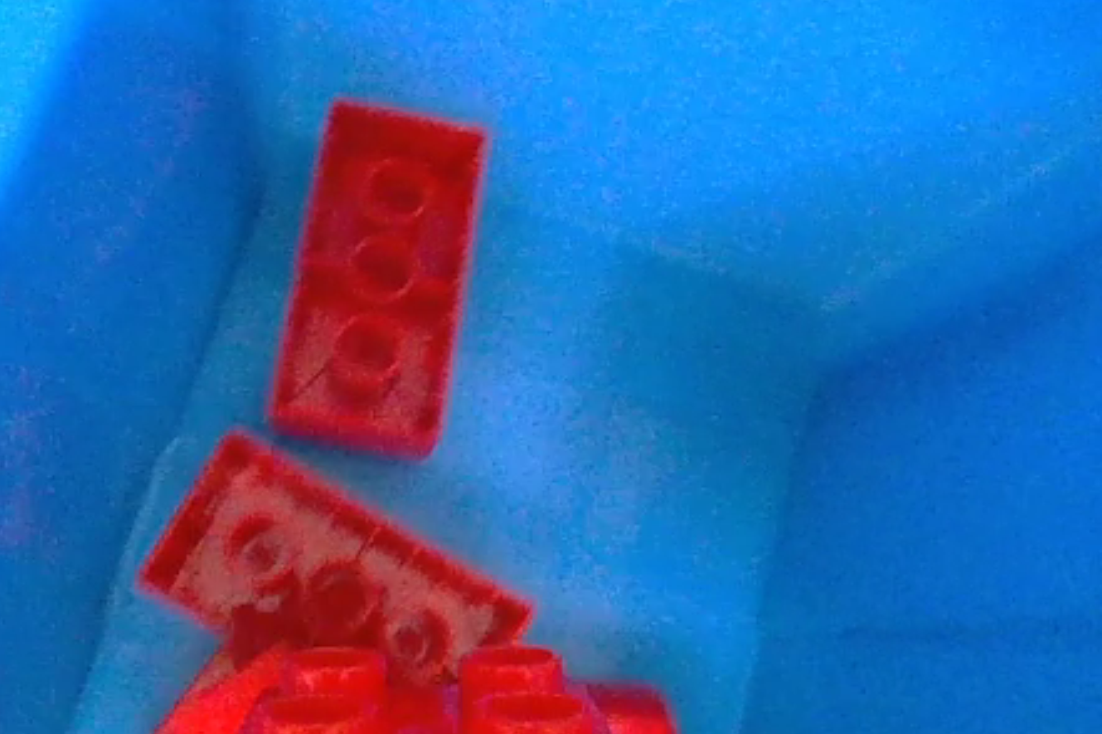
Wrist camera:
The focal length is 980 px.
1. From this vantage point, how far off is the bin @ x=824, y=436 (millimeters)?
The distance between the lens and the bin @ x=824, y=436 is 198mm.
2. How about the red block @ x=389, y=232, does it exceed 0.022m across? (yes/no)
yes
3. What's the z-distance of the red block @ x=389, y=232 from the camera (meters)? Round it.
Looking through the camera, the red block @ x=389, y=232 is about 0.19m away.
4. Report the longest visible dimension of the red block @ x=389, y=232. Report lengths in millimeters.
Tip to tip, the red block @ x=389, y=232 measures about 67mm.
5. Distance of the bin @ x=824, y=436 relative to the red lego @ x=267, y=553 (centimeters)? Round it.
The vector from the red lego @ x=267, y=553 to the bin @ x=824, y=436 has a length of 11cm.
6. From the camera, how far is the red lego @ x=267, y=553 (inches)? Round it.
The red lego @ x=267, y=553 sits 7in from the camera.
